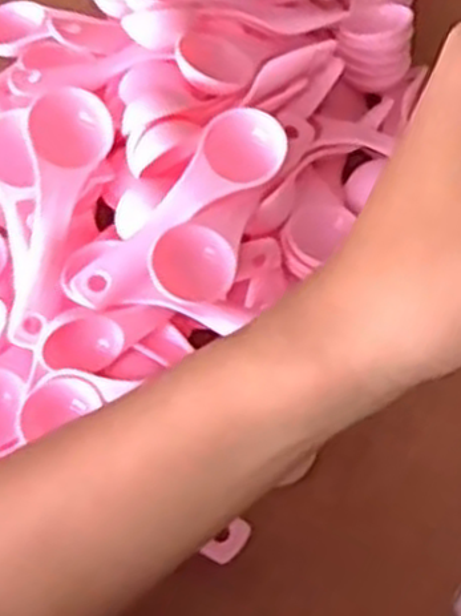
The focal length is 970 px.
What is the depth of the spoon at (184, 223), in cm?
40.7
